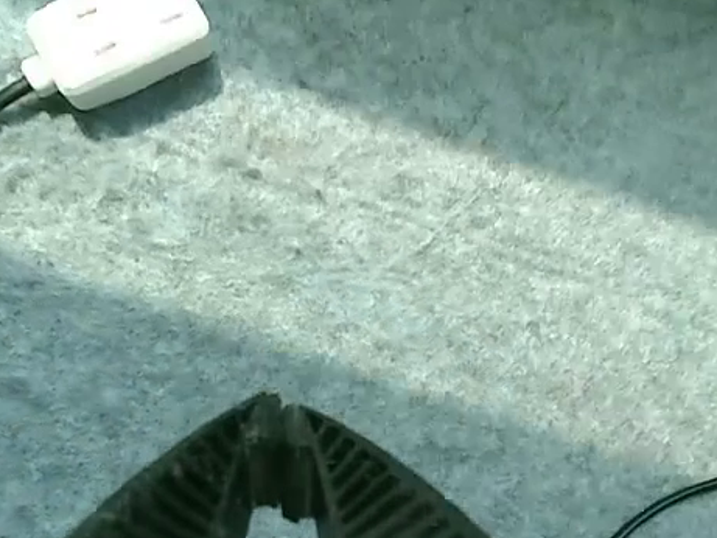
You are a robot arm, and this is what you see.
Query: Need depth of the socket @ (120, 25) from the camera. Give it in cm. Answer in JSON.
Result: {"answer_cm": 21.0}
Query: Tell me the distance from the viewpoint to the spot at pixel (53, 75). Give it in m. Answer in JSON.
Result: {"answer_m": 0.208}
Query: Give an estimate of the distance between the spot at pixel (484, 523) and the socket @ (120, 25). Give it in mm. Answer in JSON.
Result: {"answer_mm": 196}
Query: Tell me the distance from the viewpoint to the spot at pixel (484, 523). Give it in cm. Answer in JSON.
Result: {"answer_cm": 23.6}
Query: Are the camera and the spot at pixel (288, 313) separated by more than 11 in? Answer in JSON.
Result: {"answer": false}
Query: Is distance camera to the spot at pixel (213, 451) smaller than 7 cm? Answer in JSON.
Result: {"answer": false}
